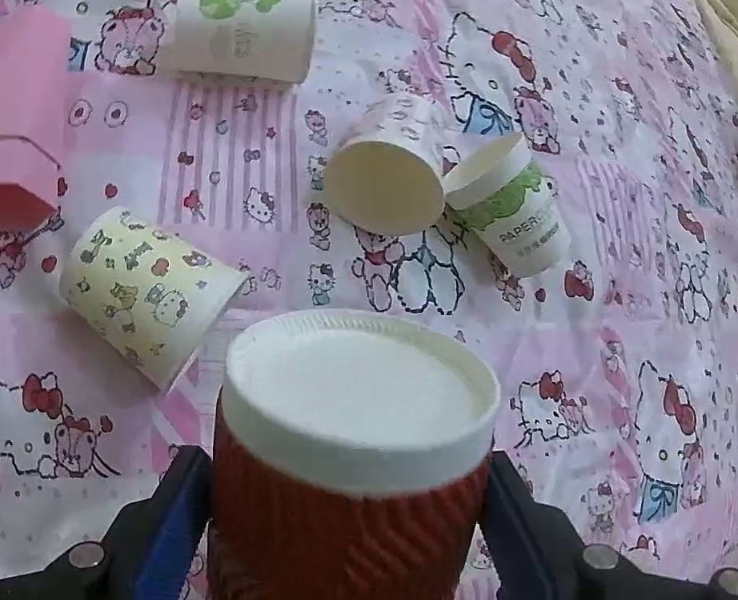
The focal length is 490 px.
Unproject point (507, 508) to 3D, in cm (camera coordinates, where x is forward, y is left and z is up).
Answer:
(9.1, -2.9, -4.1)

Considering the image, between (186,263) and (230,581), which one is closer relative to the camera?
(230,581)

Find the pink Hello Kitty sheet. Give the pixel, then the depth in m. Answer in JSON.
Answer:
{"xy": [619, 220], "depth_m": 0.398}

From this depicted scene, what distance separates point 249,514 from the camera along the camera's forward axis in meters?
0.087

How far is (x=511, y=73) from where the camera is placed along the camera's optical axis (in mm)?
394

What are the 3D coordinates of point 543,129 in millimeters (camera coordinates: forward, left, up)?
(392, -151, 149)

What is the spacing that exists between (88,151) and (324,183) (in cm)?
13.9

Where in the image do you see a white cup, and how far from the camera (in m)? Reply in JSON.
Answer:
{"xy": [246, 32], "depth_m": 0.245}

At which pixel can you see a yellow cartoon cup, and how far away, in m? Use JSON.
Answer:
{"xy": [146, 292], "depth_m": 0.186}

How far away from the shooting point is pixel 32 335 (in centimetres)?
20.9

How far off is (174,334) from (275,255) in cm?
10.2

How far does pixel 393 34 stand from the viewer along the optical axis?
35.4 centimetres

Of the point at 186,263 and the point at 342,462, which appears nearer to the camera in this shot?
the point at 342,462

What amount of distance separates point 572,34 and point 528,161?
28.6 centimetres

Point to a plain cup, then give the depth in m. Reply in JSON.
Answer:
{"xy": [387, 168], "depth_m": 0.260}

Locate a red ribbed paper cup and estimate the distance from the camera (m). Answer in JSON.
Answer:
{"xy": [338, 565], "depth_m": 0.083}

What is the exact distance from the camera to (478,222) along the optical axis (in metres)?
0.312

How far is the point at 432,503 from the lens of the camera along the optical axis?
86 mm

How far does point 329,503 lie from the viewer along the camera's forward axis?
0.081 meters

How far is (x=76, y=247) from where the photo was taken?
0.598 ft

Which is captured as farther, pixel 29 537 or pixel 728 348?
pixel 728 348

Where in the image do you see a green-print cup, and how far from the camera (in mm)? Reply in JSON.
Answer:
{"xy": [511, 212], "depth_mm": 299}

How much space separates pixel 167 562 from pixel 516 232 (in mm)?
280
